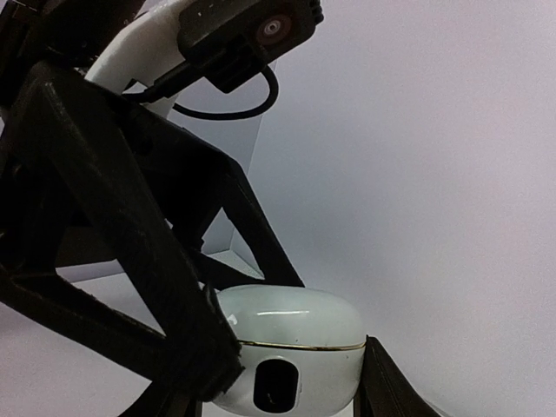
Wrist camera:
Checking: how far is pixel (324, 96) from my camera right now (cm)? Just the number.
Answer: 55.5
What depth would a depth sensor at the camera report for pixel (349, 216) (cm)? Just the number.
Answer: 54.6
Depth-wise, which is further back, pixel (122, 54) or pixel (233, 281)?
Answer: pixel (233, 281)
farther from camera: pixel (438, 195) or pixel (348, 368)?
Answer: pixel (438, 195)
